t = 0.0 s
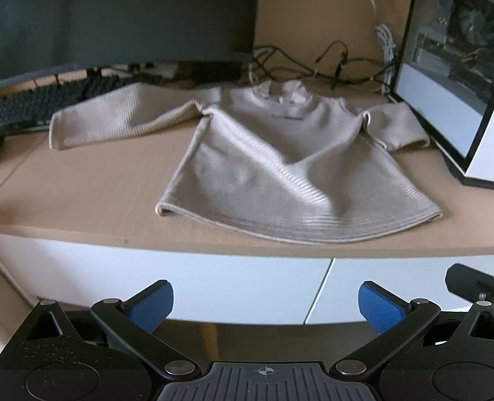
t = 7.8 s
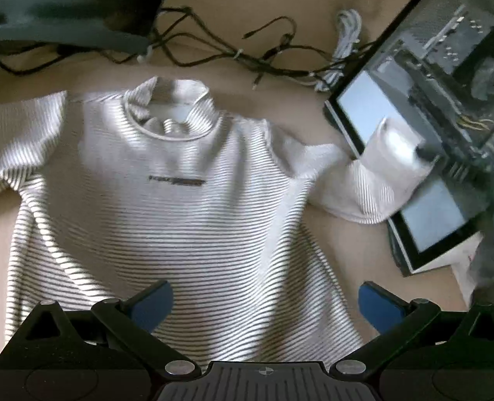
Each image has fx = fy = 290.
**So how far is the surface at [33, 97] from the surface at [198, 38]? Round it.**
27 centimetres

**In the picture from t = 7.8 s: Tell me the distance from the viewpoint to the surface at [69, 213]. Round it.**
20 centimetres

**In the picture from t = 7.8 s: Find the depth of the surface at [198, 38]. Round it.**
41 centimetres

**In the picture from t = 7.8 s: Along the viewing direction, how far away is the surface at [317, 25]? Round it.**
44 centimetres

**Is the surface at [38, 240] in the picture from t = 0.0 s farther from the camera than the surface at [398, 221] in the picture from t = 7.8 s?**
no

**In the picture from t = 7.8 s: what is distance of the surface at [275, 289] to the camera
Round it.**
24 centimetres

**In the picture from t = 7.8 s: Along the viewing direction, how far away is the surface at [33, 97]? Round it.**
25 centimetres

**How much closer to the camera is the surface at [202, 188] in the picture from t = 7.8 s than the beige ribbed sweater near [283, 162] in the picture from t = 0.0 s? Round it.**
5 centimetres

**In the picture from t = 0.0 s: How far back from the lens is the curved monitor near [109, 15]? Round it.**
43 centimetres

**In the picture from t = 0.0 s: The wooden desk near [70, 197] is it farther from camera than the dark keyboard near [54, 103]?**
no

